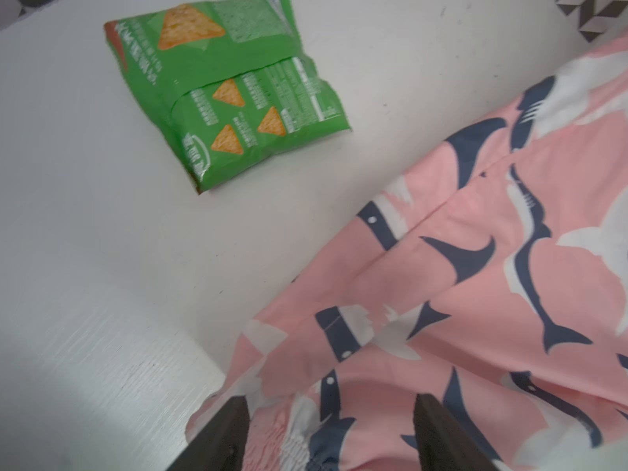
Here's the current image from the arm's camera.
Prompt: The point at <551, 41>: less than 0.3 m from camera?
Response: nope

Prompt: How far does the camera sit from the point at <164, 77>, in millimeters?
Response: 173 mm, roughly.

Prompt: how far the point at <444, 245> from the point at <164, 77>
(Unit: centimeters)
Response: Straight line: 23.1 cm.

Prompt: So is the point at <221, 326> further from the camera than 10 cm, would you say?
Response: yep

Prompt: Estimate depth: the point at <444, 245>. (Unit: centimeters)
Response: Roughly 21.2 cm from the viewpoint.

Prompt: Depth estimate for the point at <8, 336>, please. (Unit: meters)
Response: Approximately 0.155 m.

